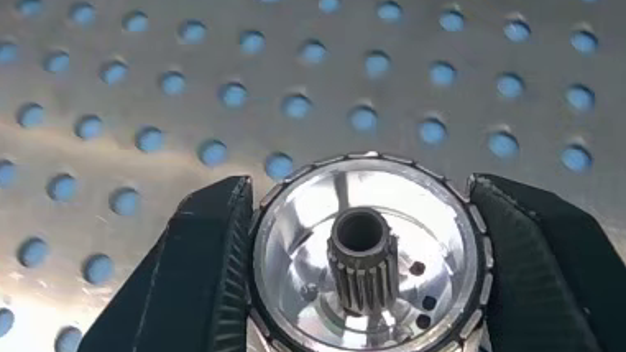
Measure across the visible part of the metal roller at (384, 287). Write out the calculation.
Real size ≈ 3.1 cm
Edges: (252, 287), (487, 287)
Size in the image = 487 − 252 = 235 px
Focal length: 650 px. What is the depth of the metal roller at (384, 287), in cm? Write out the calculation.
Depth = focal length × real size ÷ size in the image = 650 × 3.1 ÷ 235 = 8.6 cm
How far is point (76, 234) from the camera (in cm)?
14.4
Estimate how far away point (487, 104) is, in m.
0.153
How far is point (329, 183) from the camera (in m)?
0.096
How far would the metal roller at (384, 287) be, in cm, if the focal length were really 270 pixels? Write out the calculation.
Depth = focal length × real size ÷ size in the image = 270 × 3.1 ÷ 235 = 3.6 cm
